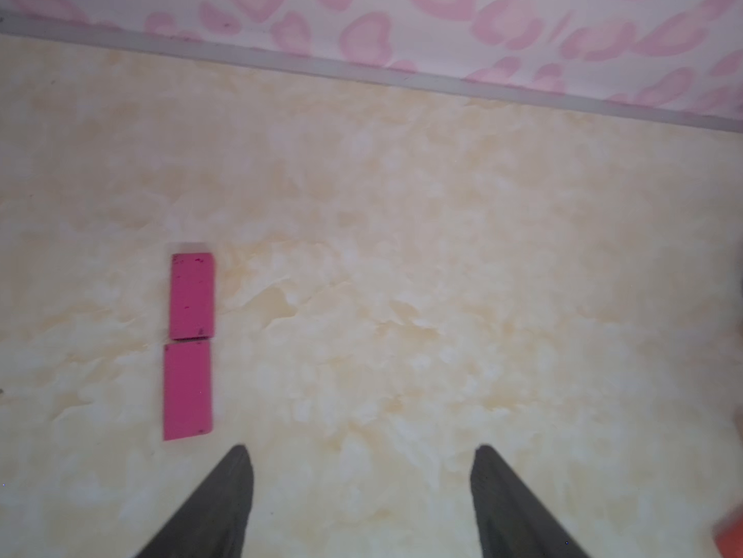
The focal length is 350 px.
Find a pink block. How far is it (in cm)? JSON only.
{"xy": [185, 355], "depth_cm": 24.6}
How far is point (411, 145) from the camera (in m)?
0.348
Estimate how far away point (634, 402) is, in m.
0.320
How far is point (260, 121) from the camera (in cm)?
32.2
